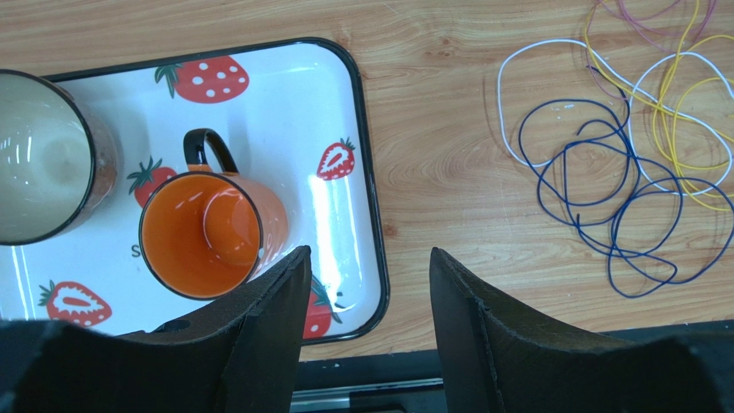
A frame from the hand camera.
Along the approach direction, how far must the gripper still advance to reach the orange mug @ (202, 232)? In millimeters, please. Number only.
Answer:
114
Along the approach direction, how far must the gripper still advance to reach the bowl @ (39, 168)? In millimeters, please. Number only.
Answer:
151
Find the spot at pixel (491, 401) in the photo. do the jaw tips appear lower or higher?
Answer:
higher
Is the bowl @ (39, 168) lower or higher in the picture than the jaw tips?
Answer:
higher
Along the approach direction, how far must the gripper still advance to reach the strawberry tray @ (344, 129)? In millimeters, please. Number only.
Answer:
187
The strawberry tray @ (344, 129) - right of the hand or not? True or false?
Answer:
false
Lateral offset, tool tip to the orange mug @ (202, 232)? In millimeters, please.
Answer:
left by 152
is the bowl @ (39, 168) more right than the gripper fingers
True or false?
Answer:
false
